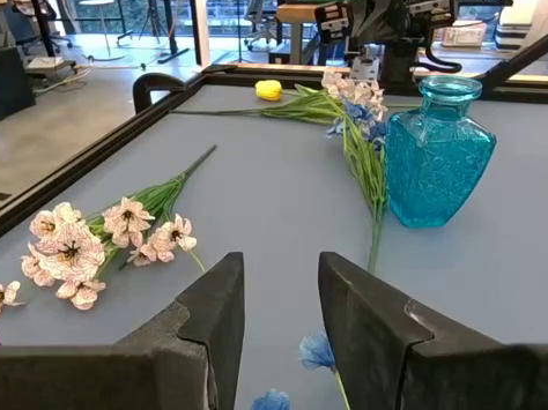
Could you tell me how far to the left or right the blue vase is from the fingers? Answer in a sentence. Centering the tool tip on the blue vase calls for a sideways translation of 143 millimeters to the right.
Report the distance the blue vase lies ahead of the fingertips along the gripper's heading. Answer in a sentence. In the pointing direction, the distance still to close between the jaws and the blue vase is 200 millimeters.
